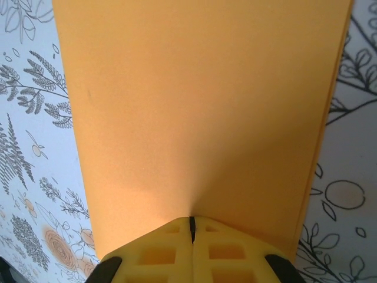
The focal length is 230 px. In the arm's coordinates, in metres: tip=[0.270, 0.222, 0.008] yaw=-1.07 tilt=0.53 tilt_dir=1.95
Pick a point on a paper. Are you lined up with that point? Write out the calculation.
Paper: at (195, 105)
Going straight down, the gripper lands at: (193, 228)
Offset right in the picture ≈ 0.002 m
Offset up in the picture ≈ 0.051 m
Picture right, in the arm's axes = (cos(yaw), sin(yaw)) = (cos(-1.07), sin(-1.07)) = (0.480, -0.877)
Picture up, in the arm's axes = (-sin(yaw), cos(yaw)) = (0.877, 0.480)
Move = offset right × picture right + offset up × picture up = 0.002 × (0.480, -0.877) + 0.051 × (0.877, 0.480) = (0.046, 0.023) m
New position = tip + move = (0.270, 0.222) + (0.046, 0.023) = (0.316, 0.245) m
Distance to move = √(0.046² + 0.023²) = 0.051 m
Lined up (within 0.02 m)? 0.051 ≥ 0.02, so no
